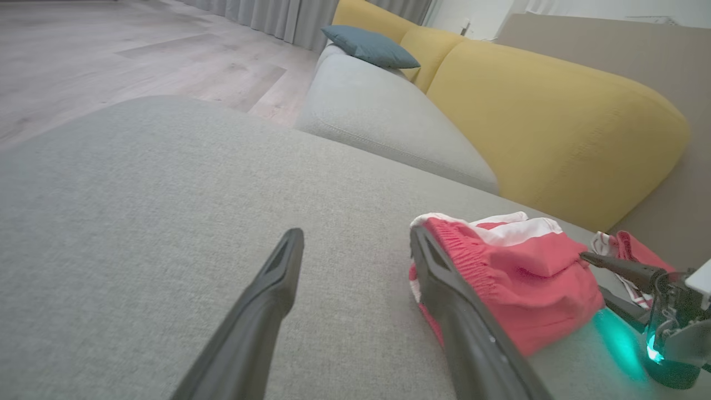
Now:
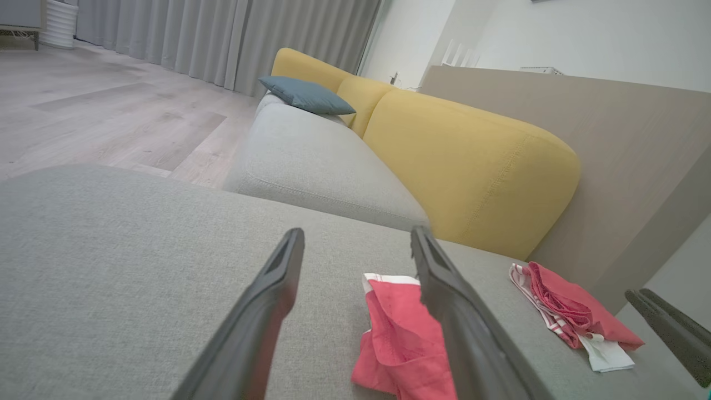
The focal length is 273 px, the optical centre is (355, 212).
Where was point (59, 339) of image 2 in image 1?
[183, 234]
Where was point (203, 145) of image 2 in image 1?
[266, 97]
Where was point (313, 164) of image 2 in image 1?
[381, 113]
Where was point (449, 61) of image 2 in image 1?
[534, 8]
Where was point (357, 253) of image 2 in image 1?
[434, 199]
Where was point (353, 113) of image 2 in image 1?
[417, 67]
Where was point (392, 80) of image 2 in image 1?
[463, 31]
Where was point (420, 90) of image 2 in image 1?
[496, 41]
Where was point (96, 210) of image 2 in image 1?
[198, 133]
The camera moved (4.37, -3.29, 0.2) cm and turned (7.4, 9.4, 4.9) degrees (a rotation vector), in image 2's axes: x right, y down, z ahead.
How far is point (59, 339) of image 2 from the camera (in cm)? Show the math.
Match in image 1: (183, 234)
Lens distortion: too large to triangulate
Depth ≈ 17.0 cm
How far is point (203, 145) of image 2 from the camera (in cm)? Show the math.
Match in image 1: (266, 97)
Lens distortion: small
Without the rotation = (266, 97) rotated by (-7.4, -9.4, -4.9) degrees = (210, 140)
Disparity in x = 210 - 203 = 7 px, too small to triangulate
Depth ≈ 148.5 cm
